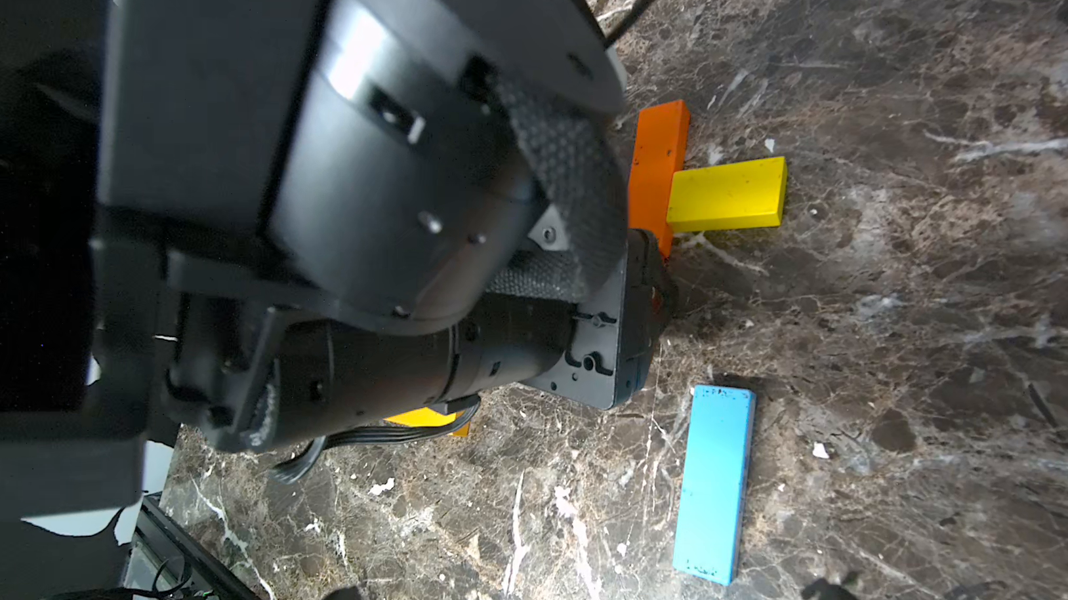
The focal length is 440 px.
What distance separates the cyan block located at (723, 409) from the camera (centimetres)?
22.0
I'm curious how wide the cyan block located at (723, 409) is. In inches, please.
1.1
